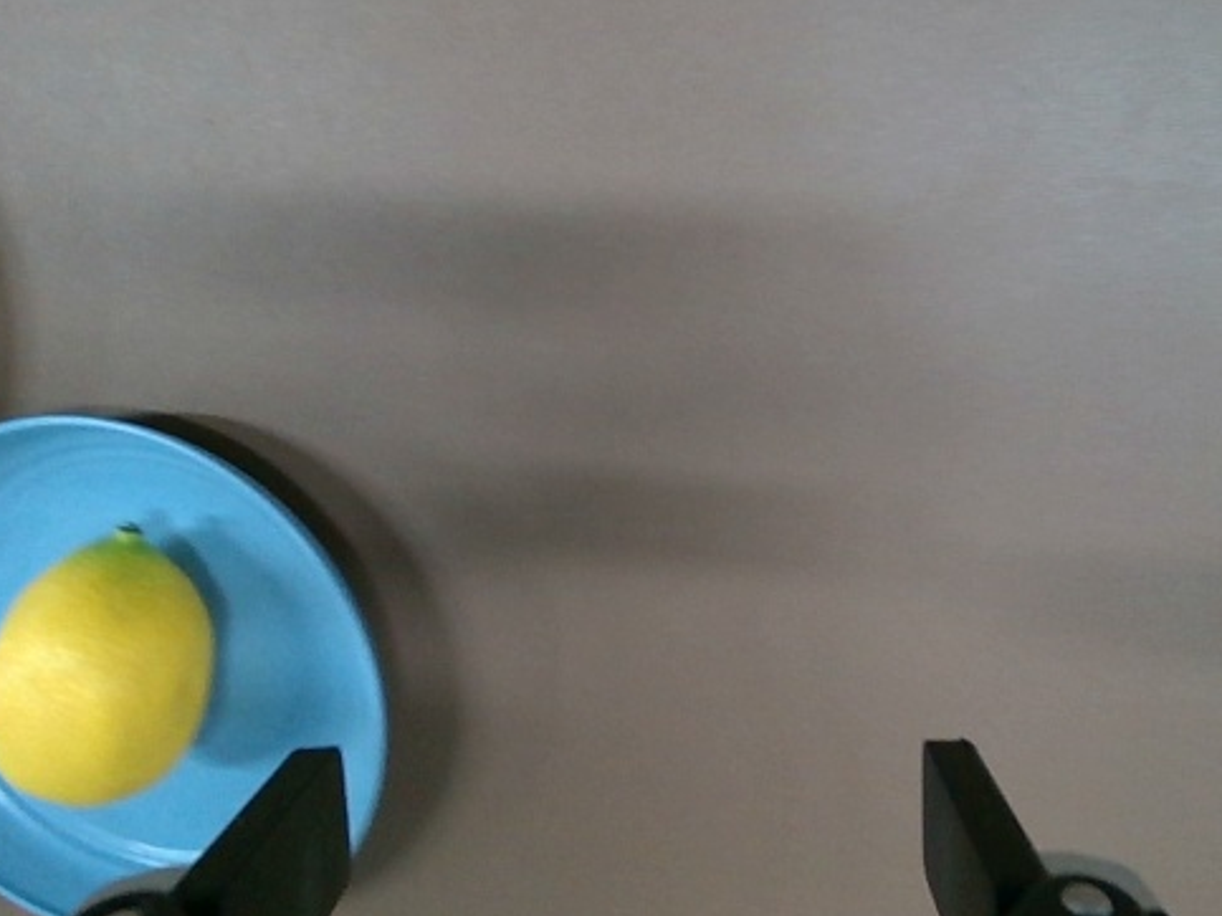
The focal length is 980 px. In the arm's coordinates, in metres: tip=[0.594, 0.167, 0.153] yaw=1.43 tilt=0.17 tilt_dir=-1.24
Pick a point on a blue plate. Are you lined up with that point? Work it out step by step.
Blue plate: at (18, 494)
Where the gripper would land: (737, 487)
Gap right in the image ≈ -0.258 m
Gap up in the image ≈ -0.006 m
Image right, in the arm's axes = (cos(yaw), sin(yaw)) = (cos(1.43), sin(1.43)) = (0.140, 0.990)
Image up, in the arm's axes = (-sin(yaw), cos(yaw)) = (-0.990, 0.140)
Move = gap right × image right + gap up × image up = -0.258 × (0.140, 0.990) + (-0.006) × (-0.990, 0.140) = (-0.030, -0.256) m
Target = tip + move = (0.594, 0.167) + (-0.030, -0.256) = (0.564, -0.089) m
Length of the move = √((-0.030)² + (-0.256)²) = 0.258 m
Lined up (within 0.02 m)? 0.258 ≥ 0.02, so no
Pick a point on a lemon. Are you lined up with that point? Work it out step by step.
Lemon: at (97, 674)
Where the gripper would land: (737, 487)
Gap right in the image ≈ -0.190 m
Gap up in the image ≈ -0.046 m
Image right, in the arm's axes = (cos(yaw), sin(yaw)) = (cos(1.43), sin(1.43)) = (0.140, 0.990)
Image up, in the arm's axes = (-sin(yaw), cos(yaw)) = (-0.990, 0.140)
Move = gap right × image right + gap up × image up = -0.190 × (0.140, 0.990) + (-0.046) × (-0.990, 0.140) = (0.019, -0.195) m
Target = tip + move = (0.594, 0.167) + (0.019, -0.195) = (0.613, -0.028) m
Length of the move = √(0.019² + (-0.195)²) = 0.196 m
Lined up (within 0.02 m)? 0.196 ≥ 0.02, so no
